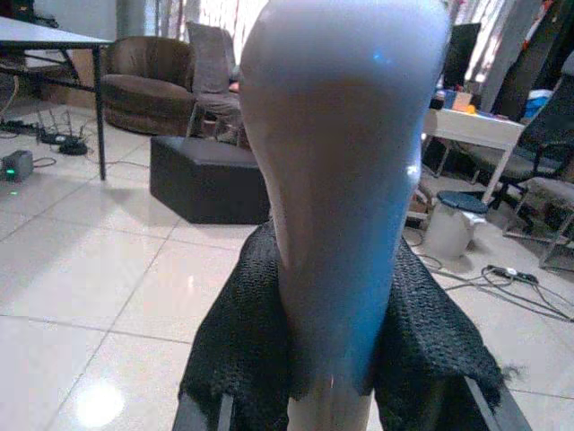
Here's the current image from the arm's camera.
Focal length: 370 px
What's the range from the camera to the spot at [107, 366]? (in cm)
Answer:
88.8
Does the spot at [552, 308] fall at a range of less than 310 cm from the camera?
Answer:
yes
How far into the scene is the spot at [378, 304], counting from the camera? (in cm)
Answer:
6.1
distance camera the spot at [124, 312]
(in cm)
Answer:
105.3
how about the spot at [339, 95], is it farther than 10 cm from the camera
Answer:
no
